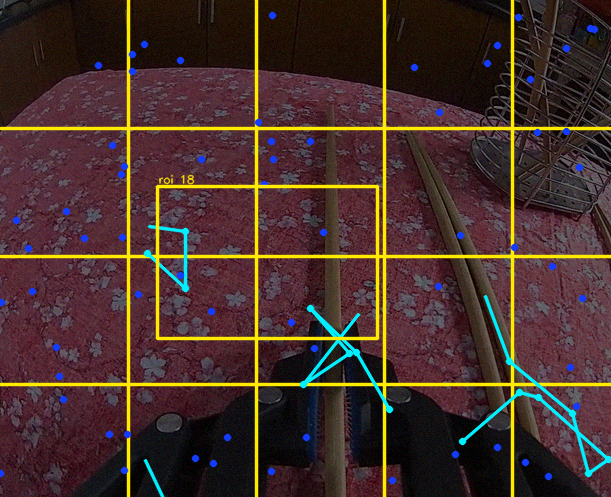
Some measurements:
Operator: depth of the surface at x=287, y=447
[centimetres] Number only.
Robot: 6.2
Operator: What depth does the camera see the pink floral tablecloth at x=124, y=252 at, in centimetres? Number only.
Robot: 14.7
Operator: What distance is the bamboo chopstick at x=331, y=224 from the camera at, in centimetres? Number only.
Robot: 16.6
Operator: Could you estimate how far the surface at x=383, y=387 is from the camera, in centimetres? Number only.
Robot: 7.9
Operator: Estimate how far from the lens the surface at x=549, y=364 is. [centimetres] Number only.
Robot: 12.4
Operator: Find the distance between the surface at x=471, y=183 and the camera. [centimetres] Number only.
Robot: 21.3
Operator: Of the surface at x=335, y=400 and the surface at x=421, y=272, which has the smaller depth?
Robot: surface at x=335, y=400
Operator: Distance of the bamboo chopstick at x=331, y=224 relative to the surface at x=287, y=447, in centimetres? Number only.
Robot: 12.0
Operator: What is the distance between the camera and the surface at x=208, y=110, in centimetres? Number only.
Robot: 24.1
